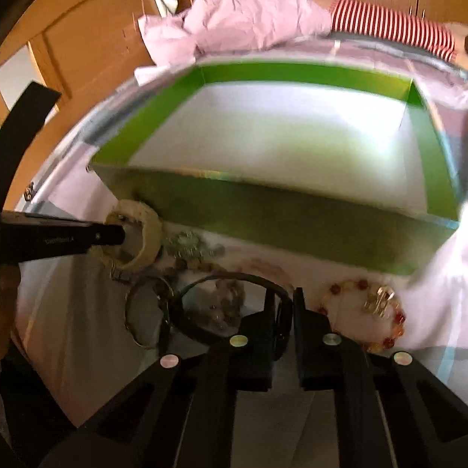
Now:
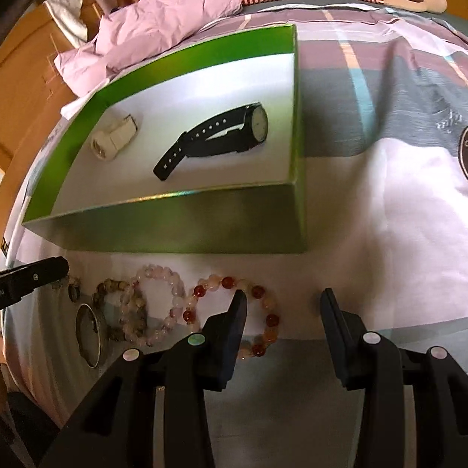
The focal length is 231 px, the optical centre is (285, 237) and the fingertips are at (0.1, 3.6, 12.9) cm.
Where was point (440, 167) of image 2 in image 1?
out of view
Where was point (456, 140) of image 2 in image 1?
out of view
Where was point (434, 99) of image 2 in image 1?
out of view
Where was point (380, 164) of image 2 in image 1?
[463, 223]
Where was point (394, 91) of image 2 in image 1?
out of view
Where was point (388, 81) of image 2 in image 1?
out of view
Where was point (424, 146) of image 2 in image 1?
out of view
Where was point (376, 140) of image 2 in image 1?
[461, 203]
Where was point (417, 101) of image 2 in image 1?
out of view
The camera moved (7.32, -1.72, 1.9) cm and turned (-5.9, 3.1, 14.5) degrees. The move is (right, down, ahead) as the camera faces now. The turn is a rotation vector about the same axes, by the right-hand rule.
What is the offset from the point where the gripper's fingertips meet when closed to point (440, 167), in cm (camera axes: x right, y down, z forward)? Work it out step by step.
Same point in image 1: out of view, so can't triangulate
Depth ≈ 14.5 cm
Right of the camera ≈ 12.2 cm
Down from the camera ≈ -5.5 cm
Offset = (right, down, depth) − fingertips = (12.2, -5.5, 14.5) − (0.1, 3.6, 12.9) = (12.1, -9.1, 1.6) cm
Is that point where the fingertips would close? no
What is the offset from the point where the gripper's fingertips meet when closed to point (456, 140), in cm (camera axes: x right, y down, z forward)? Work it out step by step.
Same point in image 1: out of view, so can't triangulate
Depth ≈ 15.1 cm
Right of the camera ≈ 15.3 cm
Down from the camera ≈ -8.6 cm
Offset = (right, down, depth) − fingertips = (15.3, -8.6, 15.1) − (0.1, 3.6, 12.9) = (15.2, -12.2, 2.2) cm
Is that point where the fingertips would close? no
